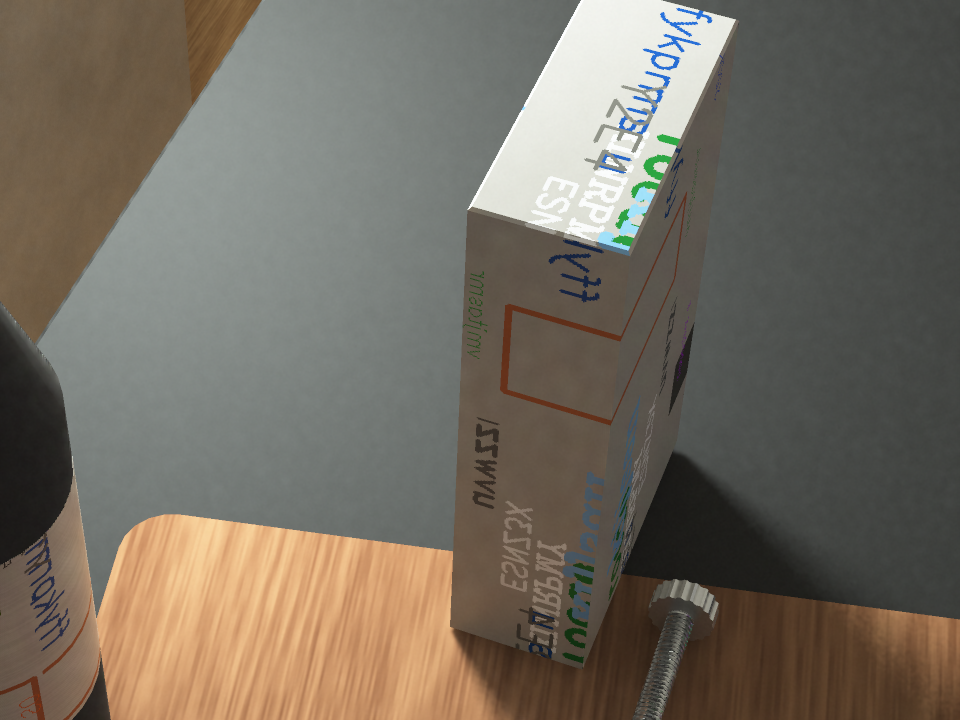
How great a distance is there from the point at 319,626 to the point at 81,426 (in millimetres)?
106

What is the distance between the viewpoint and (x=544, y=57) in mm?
839

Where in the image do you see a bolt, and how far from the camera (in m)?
(677, 625), 0.654 m

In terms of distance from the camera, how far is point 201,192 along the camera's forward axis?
2.580ft

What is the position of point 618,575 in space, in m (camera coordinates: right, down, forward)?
(0.040, 0.062, 0.675)

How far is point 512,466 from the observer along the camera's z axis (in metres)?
0.605

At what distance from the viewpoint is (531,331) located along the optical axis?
56.6cm

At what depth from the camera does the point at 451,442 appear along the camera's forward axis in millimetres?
716

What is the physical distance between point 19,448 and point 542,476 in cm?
14.6

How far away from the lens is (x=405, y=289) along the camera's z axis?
759 millimetres

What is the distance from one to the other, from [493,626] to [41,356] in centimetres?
17.8

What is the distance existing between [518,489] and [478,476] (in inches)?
0.44

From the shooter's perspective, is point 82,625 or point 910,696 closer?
point 82,625

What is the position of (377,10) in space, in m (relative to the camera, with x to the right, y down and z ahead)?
(-0.037, -0.127, 0.853)

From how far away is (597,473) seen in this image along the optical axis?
1.952 feet

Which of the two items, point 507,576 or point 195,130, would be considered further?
point 195,130

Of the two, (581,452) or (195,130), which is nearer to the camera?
(581,452)

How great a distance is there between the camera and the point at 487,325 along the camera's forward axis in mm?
570
